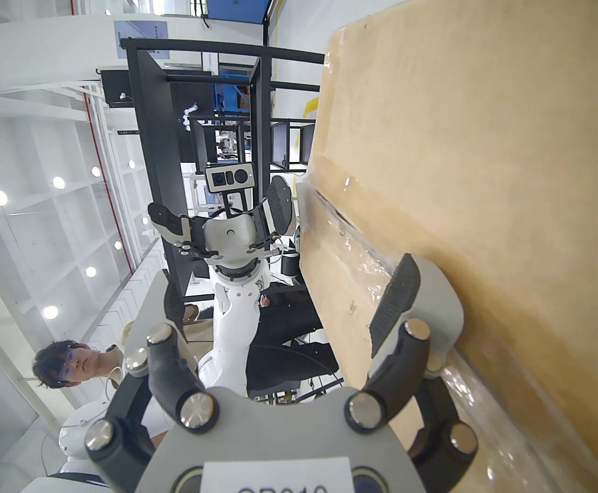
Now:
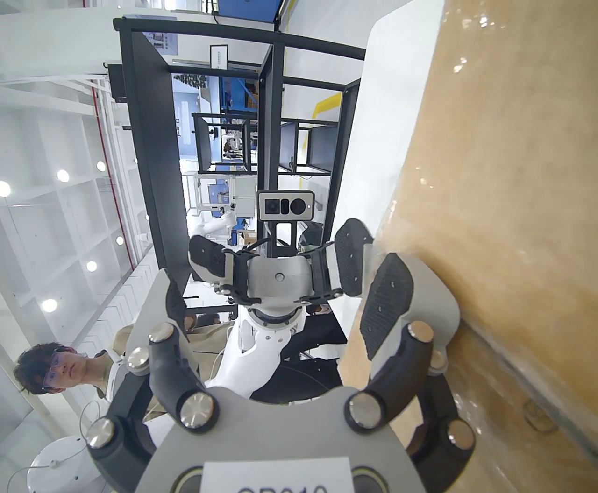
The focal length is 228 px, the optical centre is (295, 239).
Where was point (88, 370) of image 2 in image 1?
[100, 364]
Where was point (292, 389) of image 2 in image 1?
[291, 368]
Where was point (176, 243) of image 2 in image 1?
hidden
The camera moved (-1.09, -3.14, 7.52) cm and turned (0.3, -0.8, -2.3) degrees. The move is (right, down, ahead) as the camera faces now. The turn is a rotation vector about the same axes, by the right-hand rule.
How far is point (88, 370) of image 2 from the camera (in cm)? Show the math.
Match in image 1: (100, 364)
Lens distortion: too large to triangulate
Depth by eye ≈ 81.8 cm
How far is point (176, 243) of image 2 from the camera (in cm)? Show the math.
Match in image 1: hidden, so can't triangulate
Depth by eye ≈ 70.5 cm
